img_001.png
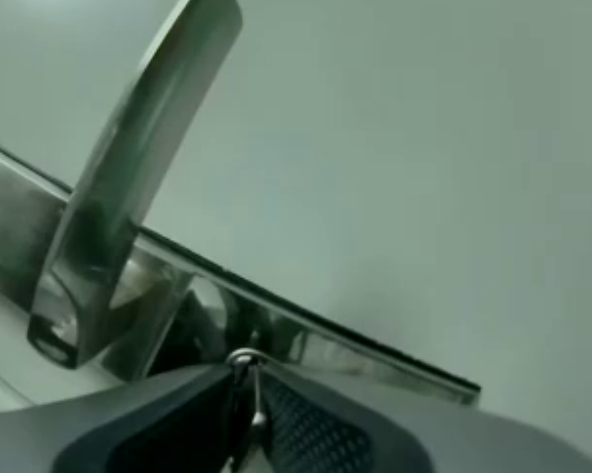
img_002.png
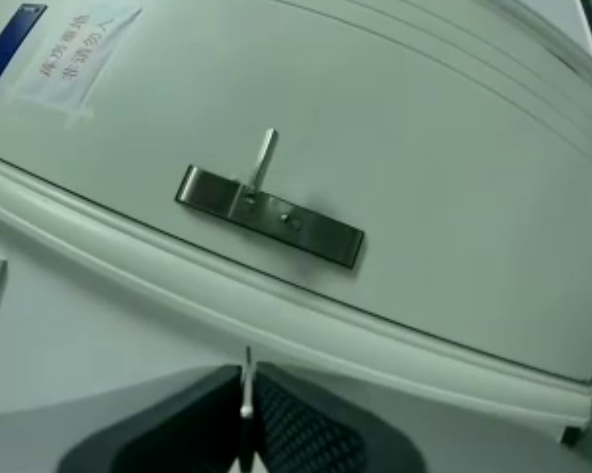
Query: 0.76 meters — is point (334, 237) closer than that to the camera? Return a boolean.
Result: True
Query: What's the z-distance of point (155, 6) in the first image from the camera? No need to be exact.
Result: It's about 0.13 meters away.
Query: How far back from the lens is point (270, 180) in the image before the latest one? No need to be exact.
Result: Approximately 0.14 meters.
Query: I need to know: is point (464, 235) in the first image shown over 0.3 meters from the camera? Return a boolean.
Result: False
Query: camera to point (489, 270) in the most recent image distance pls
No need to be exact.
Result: It's 0.56 meters away.
